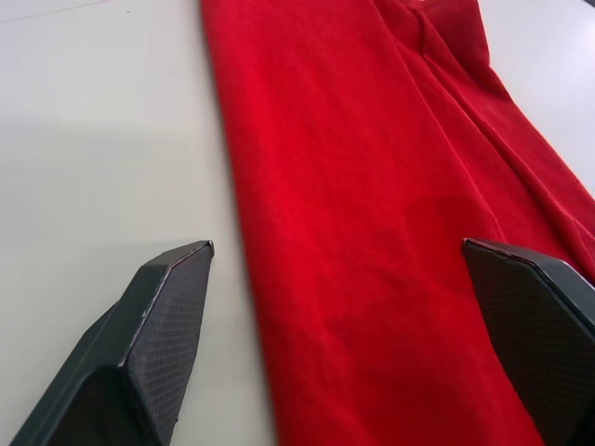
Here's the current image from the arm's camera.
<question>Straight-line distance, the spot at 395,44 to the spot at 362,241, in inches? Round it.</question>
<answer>Close to 5 in.</answer>
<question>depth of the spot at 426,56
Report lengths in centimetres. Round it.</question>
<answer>Looks like 20 cm.</answer>
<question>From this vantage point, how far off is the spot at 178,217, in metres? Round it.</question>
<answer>Close to 0.11 m.</answer>
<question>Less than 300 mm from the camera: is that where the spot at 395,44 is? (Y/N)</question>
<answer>Y</answer>
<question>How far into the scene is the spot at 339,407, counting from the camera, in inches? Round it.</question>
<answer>It's about 3 in away.</answer>
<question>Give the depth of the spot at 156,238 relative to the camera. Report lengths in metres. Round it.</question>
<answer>Maybe 0.11 m.</answer>
